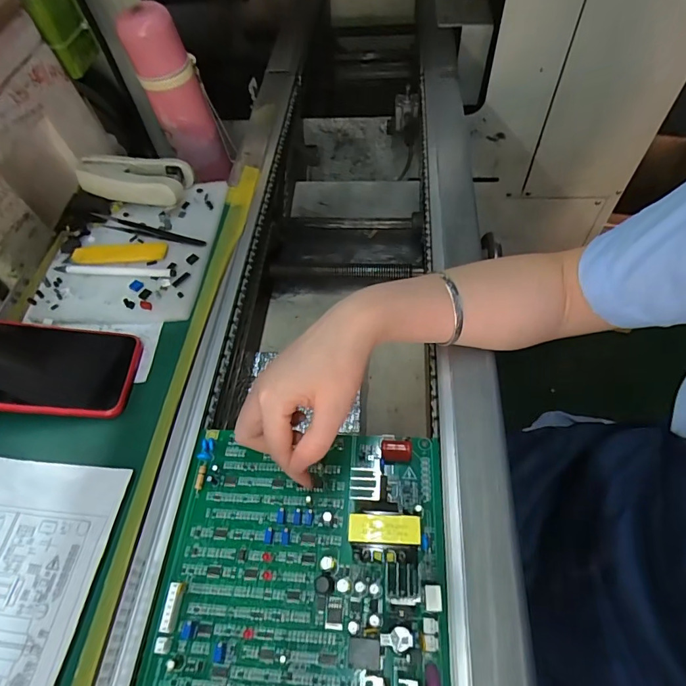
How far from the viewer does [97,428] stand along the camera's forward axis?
1.156 feet

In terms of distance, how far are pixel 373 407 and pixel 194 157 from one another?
0.40 m

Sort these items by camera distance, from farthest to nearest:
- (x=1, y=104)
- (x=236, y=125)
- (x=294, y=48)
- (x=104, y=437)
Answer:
(x=294, y=48), (x=236, y=125), (x=1, y=104), (x=104, y=437)

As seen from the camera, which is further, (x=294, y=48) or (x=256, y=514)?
(x=294, y=48)

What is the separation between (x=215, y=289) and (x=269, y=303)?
0.13 m

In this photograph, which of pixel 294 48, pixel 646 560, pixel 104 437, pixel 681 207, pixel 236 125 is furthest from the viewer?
pixel 294 48

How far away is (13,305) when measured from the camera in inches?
16.06

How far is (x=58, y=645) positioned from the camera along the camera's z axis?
26.4cm

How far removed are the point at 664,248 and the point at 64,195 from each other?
586 millimetres

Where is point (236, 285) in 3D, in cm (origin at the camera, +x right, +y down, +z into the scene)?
(-10.6, -5.7, 43.5)

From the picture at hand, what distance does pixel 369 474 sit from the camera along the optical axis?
0.29m

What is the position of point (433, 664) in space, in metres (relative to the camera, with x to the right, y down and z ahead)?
(0.054, 0.191, 0.258)

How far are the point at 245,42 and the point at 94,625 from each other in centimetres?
95.8

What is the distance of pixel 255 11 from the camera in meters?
0.83

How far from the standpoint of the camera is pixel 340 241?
603 millimetres

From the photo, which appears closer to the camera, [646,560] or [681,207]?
[681,207]

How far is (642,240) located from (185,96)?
49.1 cm

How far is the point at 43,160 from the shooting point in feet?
1.58

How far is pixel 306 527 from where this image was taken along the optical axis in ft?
1.00

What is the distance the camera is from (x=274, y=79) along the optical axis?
1.977 feet

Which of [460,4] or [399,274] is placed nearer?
[399,274]

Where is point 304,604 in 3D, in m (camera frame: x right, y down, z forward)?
(-0.025, 0.169, 0.282)

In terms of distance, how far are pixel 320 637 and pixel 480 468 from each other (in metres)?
0.15
